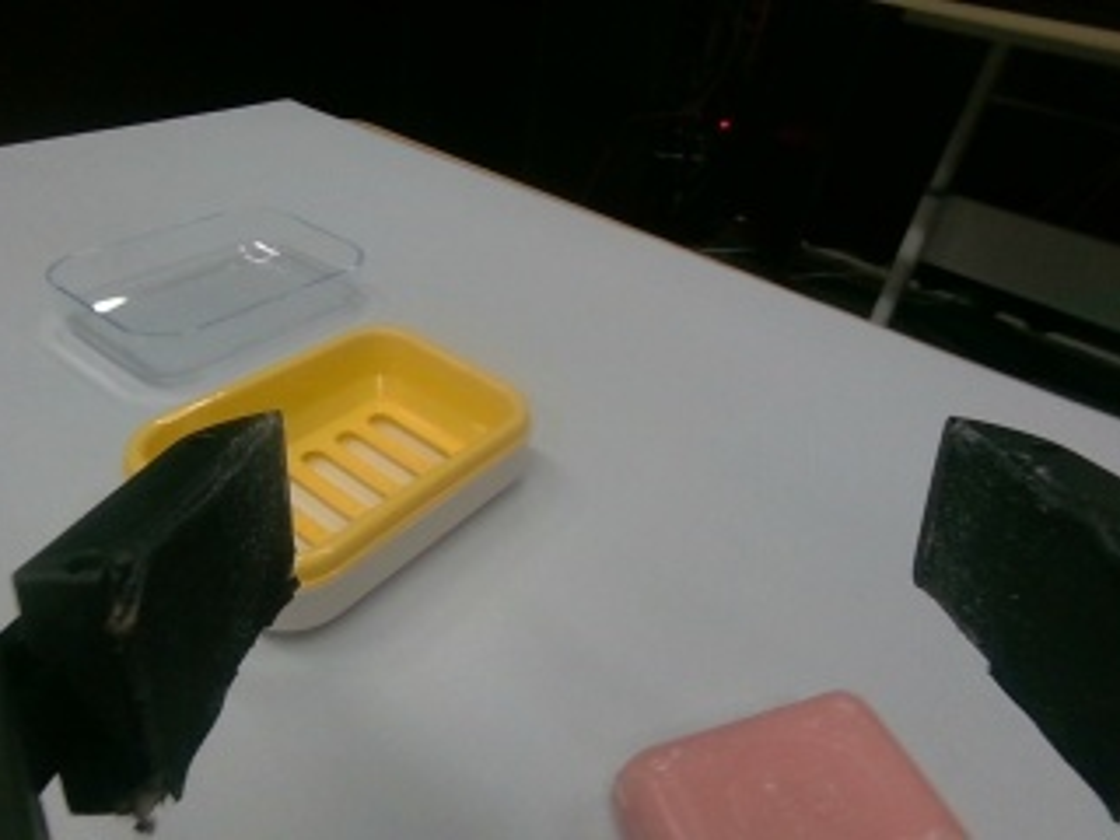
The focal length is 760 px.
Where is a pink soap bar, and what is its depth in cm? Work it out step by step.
Location: (799, 771)
Edge pixels: (628, 766), (915, 766)
Apparent size = 915 - 628 = 287 px
Actual size ≈ 7.6 cm
Depth = focal length · actual size / apparent size = 760 · 7.6 / 287 = 20.1 cm
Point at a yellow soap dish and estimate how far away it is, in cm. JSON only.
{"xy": [407, 428], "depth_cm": 31.5}
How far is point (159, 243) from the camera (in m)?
0.422
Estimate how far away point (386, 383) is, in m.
0.327
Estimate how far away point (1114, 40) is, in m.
1.098
